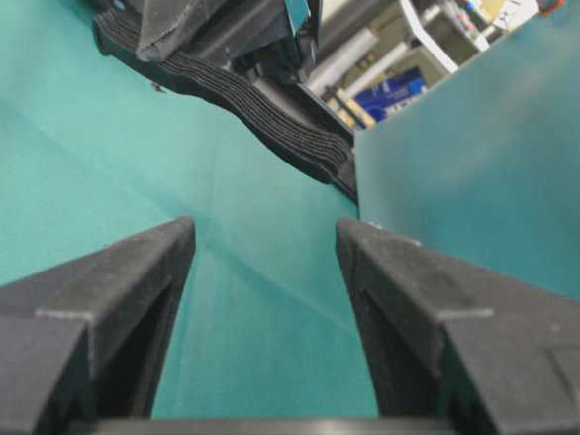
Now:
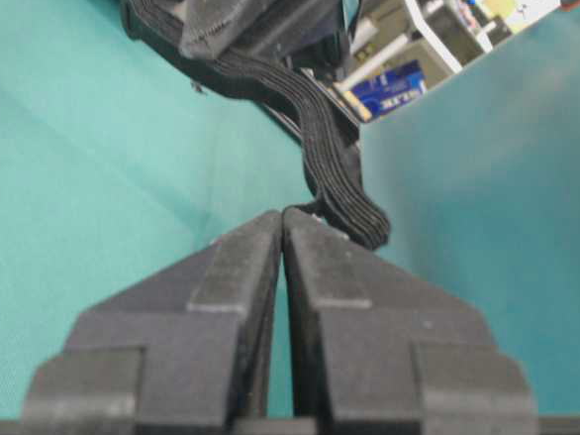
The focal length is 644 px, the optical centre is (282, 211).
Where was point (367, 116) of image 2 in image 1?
[371, 123]
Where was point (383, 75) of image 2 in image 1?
[385, 83]
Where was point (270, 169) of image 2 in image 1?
[265, 175]
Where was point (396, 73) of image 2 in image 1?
[398, 80]
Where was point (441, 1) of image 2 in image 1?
[439, 8]
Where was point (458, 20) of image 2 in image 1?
[456, 26]
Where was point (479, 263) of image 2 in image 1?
[467, 257]
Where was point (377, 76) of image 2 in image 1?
[379, 84]
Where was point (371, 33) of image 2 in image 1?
[371, 42]
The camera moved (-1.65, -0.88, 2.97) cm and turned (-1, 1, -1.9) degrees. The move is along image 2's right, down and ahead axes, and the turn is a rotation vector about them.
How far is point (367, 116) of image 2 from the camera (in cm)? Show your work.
Match in image 1: (371, 123)
Lens distortion: small
Corrected for the turn = (371, 123) rotated by (1, -1, 1.9) degrees = (363, 115)
Parallax in x = 363 − 367 = -4 px, too small to triangulate
Estimated depth ≈ 262.8 cm
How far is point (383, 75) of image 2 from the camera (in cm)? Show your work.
Match in image 1: (385, 83)
Lens distortion: small
Corrected for the turn = (385, 83) rotated by (1, -1, 1.9) degrees = (378, 75)
Parallax in x = 378 − 383 = -5 px, too small to triangulate
Estimated depth ≈ 256.5 cm
